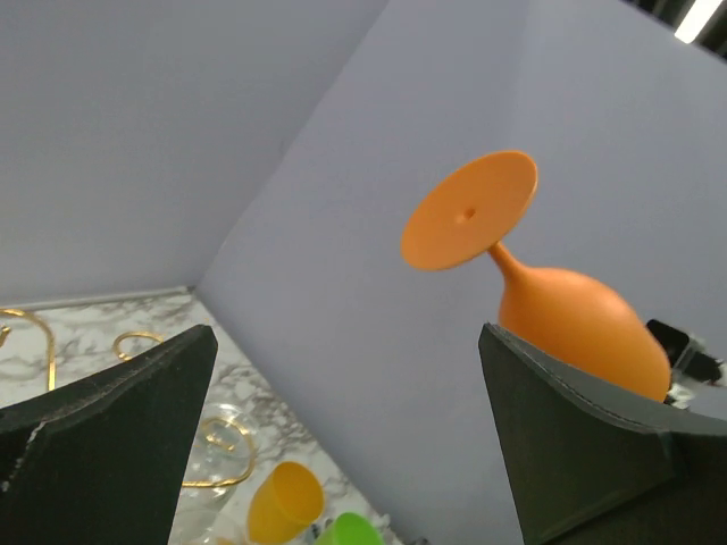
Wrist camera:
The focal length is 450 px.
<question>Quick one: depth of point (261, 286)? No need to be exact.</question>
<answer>It's roughly 1003 mm from the lens.</answer>
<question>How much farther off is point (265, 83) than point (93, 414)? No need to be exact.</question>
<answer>685 mm farther.</answer>
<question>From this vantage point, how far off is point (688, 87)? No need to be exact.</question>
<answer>I'd say 639 mm.</answer>
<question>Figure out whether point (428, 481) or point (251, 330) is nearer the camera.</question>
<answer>That's point (428, 481).</answer>
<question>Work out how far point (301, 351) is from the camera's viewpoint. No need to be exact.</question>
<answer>About 968 mm.</answer>
